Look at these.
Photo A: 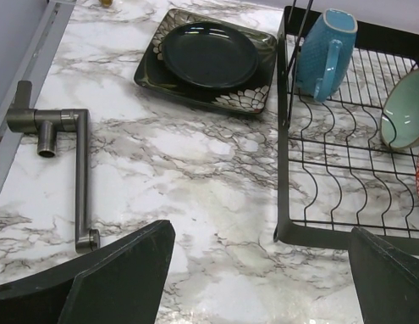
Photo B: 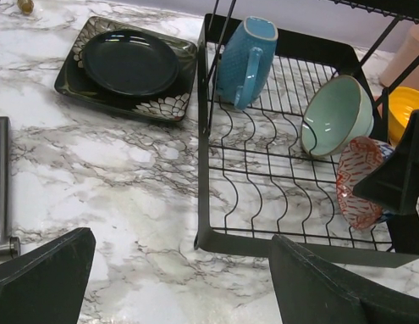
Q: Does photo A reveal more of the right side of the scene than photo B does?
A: No.
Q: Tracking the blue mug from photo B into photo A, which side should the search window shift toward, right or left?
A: Right.
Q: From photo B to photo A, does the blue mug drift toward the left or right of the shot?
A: Right.
